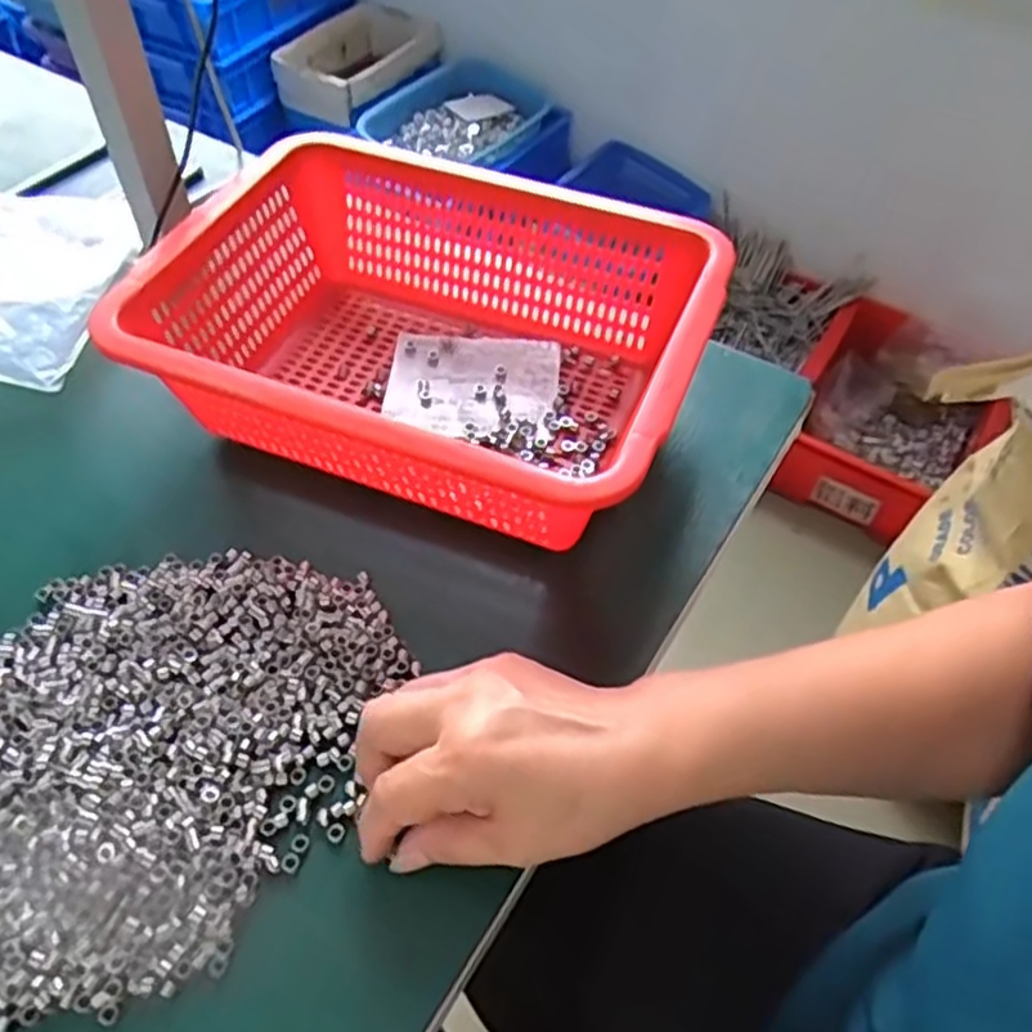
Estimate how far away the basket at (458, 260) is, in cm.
50.5
